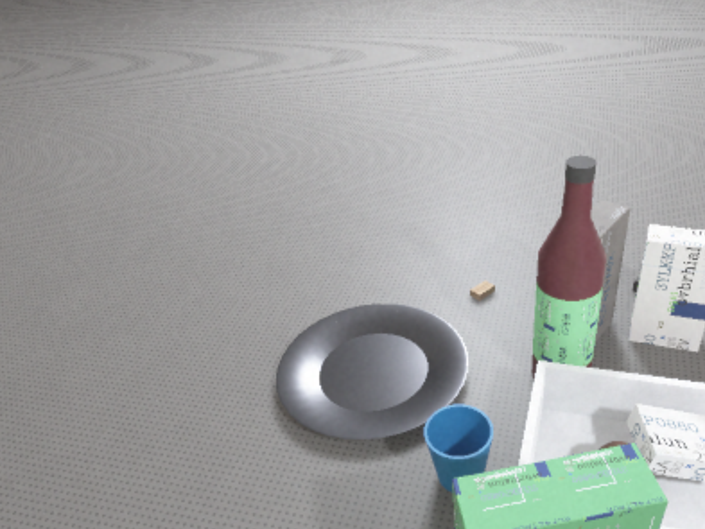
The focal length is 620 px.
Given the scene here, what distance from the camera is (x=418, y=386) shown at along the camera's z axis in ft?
2.60

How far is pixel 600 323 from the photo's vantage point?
2.637ft

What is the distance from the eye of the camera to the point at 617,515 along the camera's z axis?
39.8 cm

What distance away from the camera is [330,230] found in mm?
1154

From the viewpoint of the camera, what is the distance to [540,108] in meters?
1.50

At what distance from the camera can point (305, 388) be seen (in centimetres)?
81.5

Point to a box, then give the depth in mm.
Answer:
(677, 286), 732 mm

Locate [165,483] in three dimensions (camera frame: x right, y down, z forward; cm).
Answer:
(-21.5, 25.5, 73.5)

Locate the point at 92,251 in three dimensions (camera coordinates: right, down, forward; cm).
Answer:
(-46.9, -2.0, 119.9)

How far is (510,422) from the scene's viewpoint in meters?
0.73

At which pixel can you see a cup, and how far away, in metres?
(458, 440), 0.683 metres

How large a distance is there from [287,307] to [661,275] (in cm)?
54.5

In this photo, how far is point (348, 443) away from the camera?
0.74m
